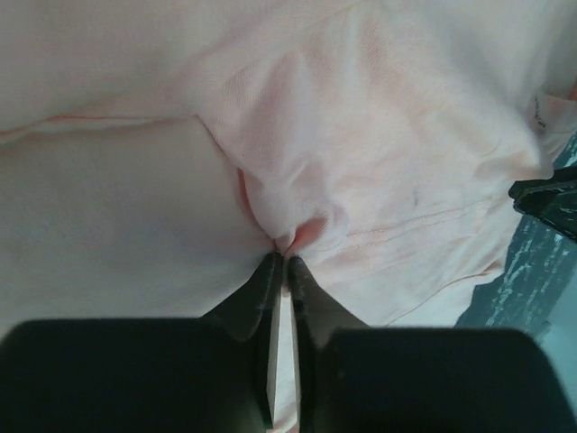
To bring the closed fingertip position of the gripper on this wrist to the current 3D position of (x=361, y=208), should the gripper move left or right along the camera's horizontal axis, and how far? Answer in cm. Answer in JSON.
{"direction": "right", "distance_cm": 3.4}

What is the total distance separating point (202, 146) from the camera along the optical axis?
0.104 meters

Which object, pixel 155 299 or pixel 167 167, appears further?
pixel 155 299

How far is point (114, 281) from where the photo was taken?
0.362 feet

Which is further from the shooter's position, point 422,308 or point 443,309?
point 443,309

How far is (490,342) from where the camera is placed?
0.033 m

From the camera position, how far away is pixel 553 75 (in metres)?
0.203

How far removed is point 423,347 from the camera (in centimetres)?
3.3

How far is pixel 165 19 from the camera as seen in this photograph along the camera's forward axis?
82 millimetres

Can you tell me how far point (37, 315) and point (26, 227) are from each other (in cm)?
3.0

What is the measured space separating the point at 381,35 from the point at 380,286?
136mm

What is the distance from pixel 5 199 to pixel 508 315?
510 mm

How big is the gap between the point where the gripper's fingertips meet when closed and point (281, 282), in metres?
0.009

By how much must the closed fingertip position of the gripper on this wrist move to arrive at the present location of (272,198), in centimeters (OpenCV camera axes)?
(-0.4, -2.7, -2.4)

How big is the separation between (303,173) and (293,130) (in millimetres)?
18

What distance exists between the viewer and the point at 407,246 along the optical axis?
0.198 metres

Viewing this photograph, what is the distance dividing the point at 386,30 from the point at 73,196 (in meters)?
0.108

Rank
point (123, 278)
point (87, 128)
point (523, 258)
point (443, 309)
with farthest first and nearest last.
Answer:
point (523, 258), point (443, 309), point (123, 278), point (87, 128)

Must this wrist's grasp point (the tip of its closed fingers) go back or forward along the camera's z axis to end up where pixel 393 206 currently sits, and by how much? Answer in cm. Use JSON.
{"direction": "forward", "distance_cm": 2.3}

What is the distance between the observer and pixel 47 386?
31mm

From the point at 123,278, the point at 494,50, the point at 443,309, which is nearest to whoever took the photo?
the point at 123,278

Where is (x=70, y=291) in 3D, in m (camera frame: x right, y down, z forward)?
(-0.066, 0.022, 0.104)

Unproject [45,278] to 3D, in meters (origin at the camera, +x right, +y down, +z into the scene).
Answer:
(-0.069, 0.017, 0.098)

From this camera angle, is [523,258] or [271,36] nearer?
[271,36]

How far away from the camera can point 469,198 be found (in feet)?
0.684

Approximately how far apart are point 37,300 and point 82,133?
52 mm

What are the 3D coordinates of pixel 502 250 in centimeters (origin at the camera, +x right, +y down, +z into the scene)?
(16.9, 2.4, 27.6)
